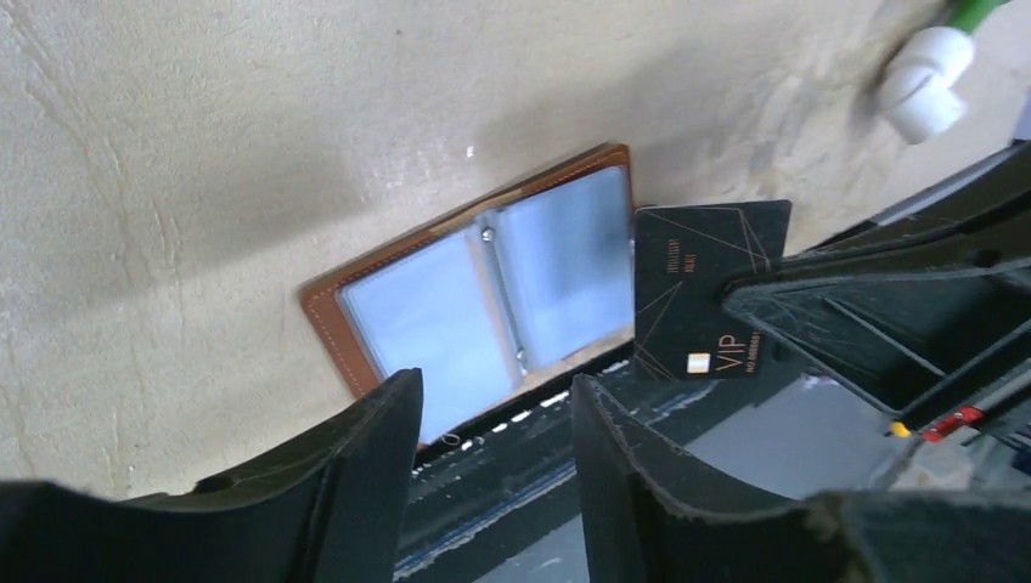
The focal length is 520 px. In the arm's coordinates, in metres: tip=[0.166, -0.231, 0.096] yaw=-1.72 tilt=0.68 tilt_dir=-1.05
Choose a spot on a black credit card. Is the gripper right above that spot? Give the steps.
Black credit card: pixel (699, 243)
Where the gripper would land: (396, 283)
Error right in the picture: about 0.091 m
Error up in the picture: about 0.022 m
Picture right, in the arm's axes = (cos(yaw), sin(yaw)) = (cos(-1.72), sin(-1.72)) = (-0.149, -0.989)
Picture up, in the arm's axes = (-sin(yaw), cos(yaw)) = (0.989, -0.149)
Move = error right * picture right + error up * picture up = 0.091 * (-0.149, -0.989) + 0.022 * (0.989, -0.149) = (0.008, -0.093) m
New position = tip + move = (0.166, -0.231) + (0.008, -0.093) = (0.174, -0.324) m
Length of the move = sqrt(0.008^2 + (-0.093)^2) = 0.093 m
Lined up (within 0.02 m)? 0.093 >= 0.02, so no
